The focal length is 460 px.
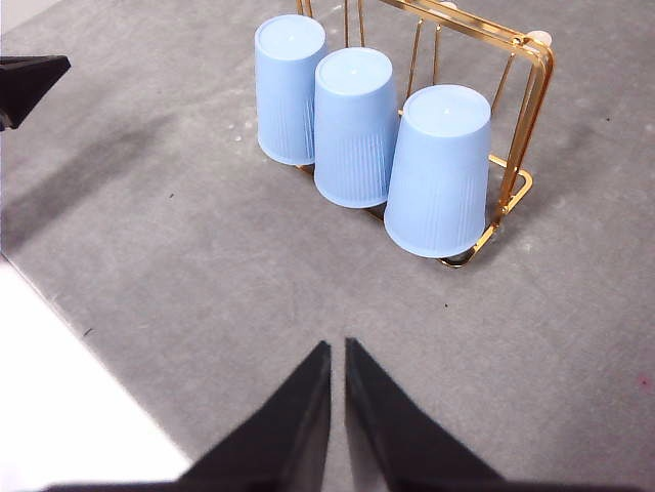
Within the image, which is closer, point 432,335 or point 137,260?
point 432,335

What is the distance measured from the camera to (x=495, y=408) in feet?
1.100

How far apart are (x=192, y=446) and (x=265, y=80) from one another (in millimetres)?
287

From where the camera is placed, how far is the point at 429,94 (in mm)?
309

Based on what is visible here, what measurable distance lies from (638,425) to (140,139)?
547 millimetres

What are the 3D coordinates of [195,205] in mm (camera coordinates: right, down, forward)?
(-144, -40, 475)

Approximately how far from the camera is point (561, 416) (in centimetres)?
32.7

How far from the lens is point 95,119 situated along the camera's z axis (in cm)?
56.9

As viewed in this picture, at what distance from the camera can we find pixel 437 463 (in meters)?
0.069

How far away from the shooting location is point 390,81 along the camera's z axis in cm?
32.4

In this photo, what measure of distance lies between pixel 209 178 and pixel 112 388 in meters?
0.225

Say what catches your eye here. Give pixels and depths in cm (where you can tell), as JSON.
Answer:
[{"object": "cupholder", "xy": [531, 62]}, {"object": "white floor strip", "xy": [61, 409], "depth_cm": 37.2}]

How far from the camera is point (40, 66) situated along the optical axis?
421 mm

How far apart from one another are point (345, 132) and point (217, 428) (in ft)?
0.791

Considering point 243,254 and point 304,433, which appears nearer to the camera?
point 304,433

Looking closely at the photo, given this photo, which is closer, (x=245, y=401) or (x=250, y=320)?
(x=245, y=401)

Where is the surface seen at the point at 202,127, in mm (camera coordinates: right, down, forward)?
(-155, -136, 538)

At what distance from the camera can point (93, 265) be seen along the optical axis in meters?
0.448
